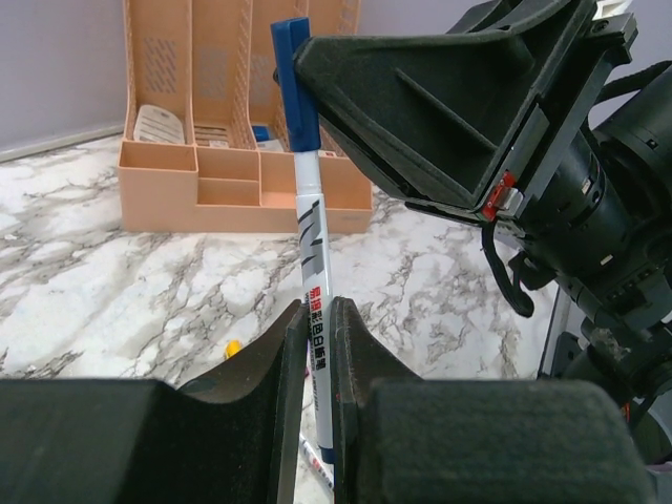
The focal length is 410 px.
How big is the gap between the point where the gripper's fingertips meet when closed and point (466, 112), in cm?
9.4

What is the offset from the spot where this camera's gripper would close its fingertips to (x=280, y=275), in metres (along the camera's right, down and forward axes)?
(-0.065, 0.004, 0.354)

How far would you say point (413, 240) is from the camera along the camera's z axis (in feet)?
2.076

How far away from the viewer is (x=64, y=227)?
1.555 feet

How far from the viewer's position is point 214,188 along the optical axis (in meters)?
0.522

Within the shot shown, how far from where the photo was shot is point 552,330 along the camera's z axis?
546 millimetres

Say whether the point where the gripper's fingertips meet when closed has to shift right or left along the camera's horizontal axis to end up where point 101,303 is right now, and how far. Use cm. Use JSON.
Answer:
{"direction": "left", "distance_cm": 23.0}

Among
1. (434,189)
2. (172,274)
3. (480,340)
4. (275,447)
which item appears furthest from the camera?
(480,340)

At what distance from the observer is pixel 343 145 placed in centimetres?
16.2

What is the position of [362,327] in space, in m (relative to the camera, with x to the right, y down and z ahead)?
(0.006, 0.019, 0.112)

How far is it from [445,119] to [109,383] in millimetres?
144

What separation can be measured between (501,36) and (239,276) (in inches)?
15.44

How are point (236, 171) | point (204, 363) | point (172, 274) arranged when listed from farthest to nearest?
point (236, 171) > point (172, 274) > point (204, 363)

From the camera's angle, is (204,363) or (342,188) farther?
(342,188)

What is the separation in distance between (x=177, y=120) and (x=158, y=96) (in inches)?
1.99

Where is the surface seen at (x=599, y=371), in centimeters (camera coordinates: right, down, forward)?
(25.9, 11.4, 40.7)

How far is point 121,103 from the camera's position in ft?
2.237

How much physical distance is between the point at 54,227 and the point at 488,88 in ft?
1.628

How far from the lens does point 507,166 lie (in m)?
0.158

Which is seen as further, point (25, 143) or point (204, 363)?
point (25, 143)

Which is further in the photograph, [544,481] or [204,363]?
[204,363]

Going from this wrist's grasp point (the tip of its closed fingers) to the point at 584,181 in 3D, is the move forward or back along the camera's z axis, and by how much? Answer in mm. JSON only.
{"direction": "forward", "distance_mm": 46}

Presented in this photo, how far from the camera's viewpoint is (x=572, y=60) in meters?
0.165

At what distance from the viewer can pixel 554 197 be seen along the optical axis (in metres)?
0.193

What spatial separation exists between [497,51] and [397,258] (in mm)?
439

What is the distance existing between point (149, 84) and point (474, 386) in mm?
791

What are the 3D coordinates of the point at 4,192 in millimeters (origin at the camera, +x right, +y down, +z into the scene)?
(-407, -79, 494)
